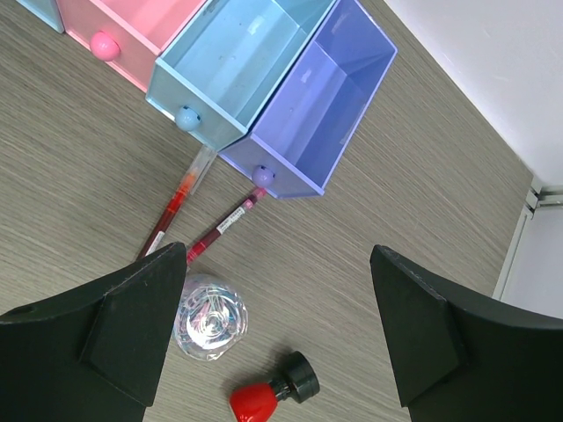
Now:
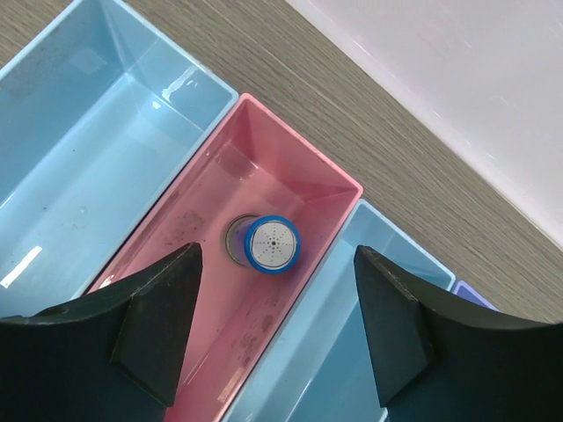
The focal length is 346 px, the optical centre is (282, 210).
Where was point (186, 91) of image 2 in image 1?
out of view
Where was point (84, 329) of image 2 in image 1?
on the gripper
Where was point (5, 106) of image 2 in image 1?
out of view
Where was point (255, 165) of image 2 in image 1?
out of view
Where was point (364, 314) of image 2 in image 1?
on the gripper
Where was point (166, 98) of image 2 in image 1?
out of view
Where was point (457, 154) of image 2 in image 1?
out of view
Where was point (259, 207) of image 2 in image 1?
out of view
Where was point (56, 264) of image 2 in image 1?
out of view
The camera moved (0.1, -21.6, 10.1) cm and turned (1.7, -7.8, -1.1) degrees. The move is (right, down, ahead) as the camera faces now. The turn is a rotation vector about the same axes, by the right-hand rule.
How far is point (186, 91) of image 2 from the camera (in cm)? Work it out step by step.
In image 1: out of view, so can't triangulate
Depth ≈ 17.8 cm
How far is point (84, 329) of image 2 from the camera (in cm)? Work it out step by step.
In image 1: it moves with the camera, so can't triangulate
Depth ≈ 6.4 cm
